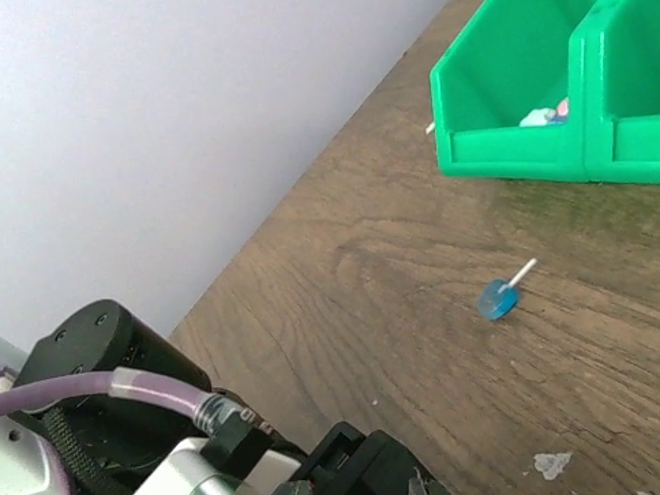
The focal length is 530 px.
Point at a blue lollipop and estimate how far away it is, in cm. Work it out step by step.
Pixel: (499, 297)
Edge pixels: (482, 314), (537, 259)
Apparent size = √((537 - 482)² + (314 - 259)²) = 78 px
True size ≈ 4.2 cm
Depth = focal length × true size / apparent size = 530 × 4.2 / 78 = 28.5 cm
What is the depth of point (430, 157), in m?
0.450
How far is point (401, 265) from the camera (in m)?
0.389
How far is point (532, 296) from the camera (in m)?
0.286
